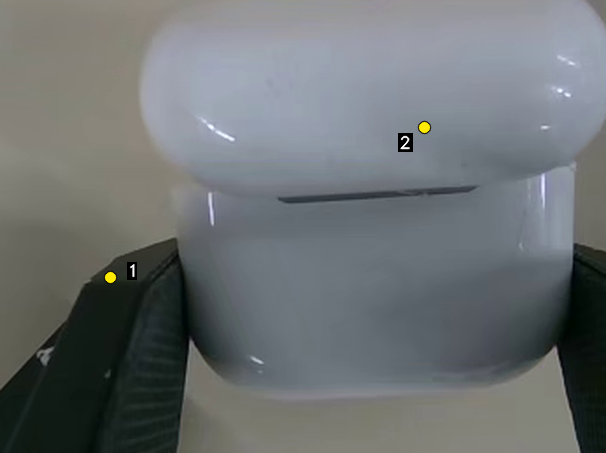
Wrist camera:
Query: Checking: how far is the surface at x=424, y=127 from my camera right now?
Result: 0.067 m
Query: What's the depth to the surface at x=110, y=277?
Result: 0.082 m
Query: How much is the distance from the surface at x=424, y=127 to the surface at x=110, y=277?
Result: 0.041 m
